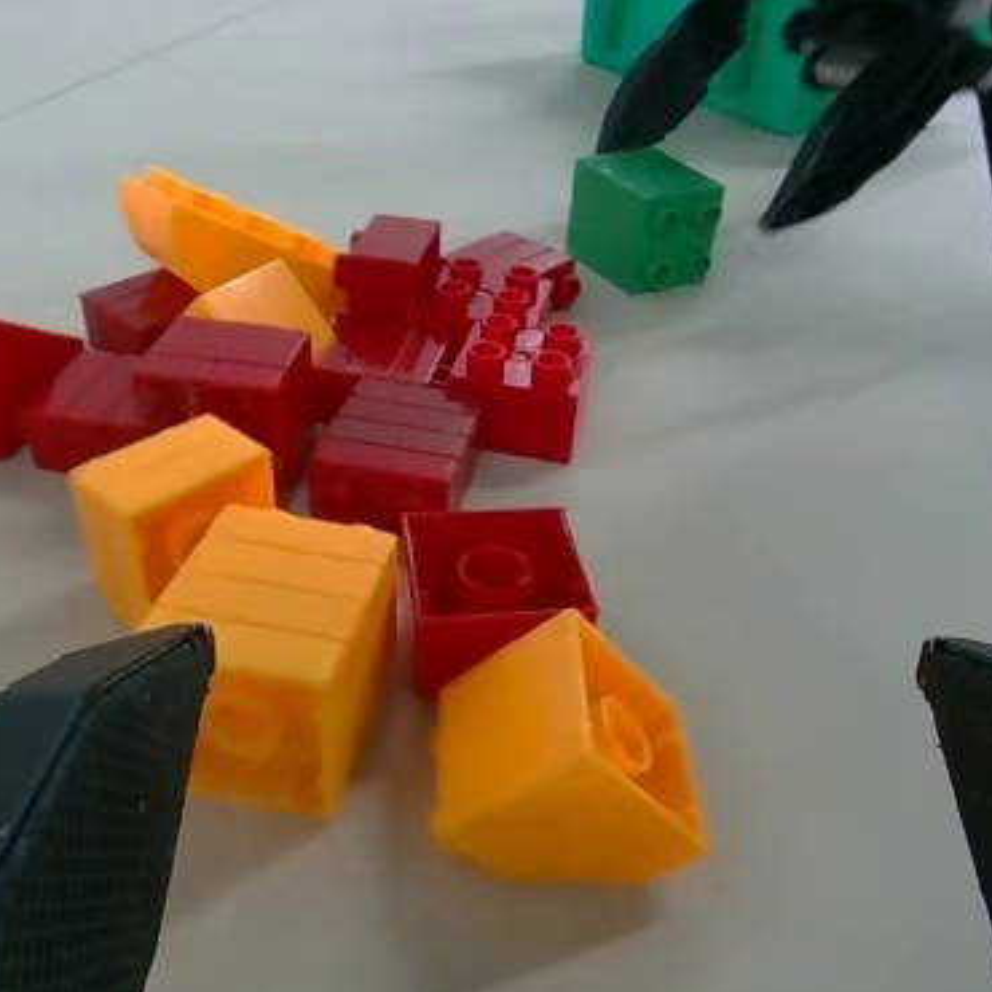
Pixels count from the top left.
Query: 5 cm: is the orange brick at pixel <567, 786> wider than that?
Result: no
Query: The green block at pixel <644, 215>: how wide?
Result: Around 4.6 cm, I'd say.
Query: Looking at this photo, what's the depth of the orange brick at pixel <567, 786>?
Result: Approximately 14.3 cm.
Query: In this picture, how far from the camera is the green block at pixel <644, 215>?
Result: It's 30.8 cm away.
